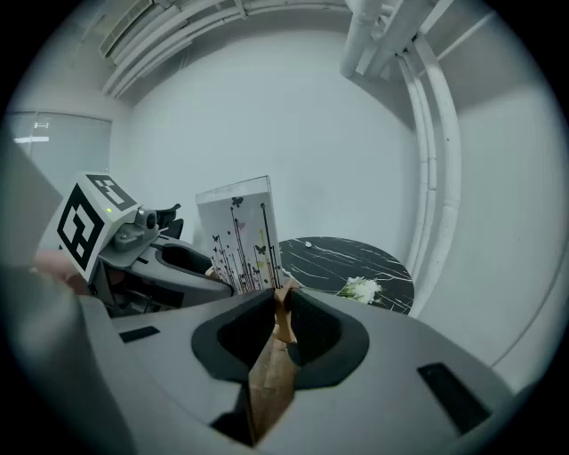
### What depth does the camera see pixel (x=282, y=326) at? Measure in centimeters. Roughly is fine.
11 centimeters, roughly.

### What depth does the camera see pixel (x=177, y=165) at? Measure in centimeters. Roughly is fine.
101 centimeters, roughly.

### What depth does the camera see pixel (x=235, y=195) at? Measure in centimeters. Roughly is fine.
11 centimeters, roughly.

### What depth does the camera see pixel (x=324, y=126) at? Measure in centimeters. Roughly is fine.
78 centimeters, roughly.

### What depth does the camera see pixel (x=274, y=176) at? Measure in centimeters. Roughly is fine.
92 centimeters, roughly.

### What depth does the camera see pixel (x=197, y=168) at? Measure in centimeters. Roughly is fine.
98 centimeters, roughly.

